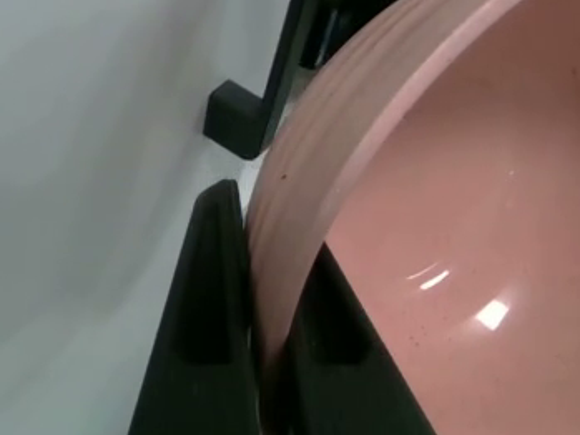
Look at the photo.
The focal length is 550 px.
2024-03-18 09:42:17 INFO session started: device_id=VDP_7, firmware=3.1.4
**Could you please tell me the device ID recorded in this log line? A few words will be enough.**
VDP_7

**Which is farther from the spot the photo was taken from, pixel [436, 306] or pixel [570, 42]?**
I think pixel [436, 306].

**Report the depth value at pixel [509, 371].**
Pixel [509, 371] sits about 0.177 m away.

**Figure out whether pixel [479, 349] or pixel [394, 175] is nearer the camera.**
Pixel [394, 175], I think.

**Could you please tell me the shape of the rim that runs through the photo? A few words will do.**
A curved arc

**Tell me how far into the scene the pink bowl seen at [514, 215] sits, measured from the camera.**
The pink bowl seen at [514, 215] sits about 0.173 m away.

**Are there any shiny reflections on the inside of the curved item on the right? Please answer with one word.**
Yes

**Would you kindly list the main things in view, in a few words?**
Pink bowl, black gripper fingers, black object, pale surface

